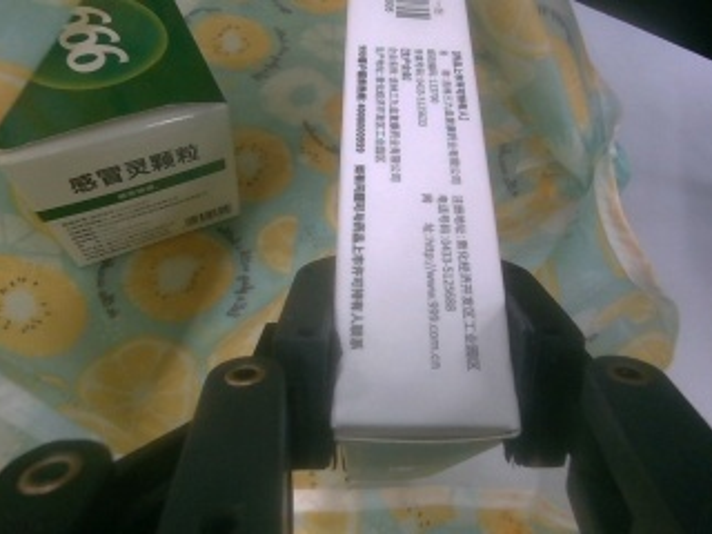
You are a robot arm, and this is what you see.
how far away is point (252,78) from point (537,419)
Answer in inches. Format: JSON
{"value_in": 10.5}
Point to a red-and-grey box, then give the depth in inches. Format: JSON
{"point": null, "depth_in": null}
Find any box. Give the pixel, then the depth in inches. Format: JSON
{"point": [426, 210], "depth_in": 3.2}
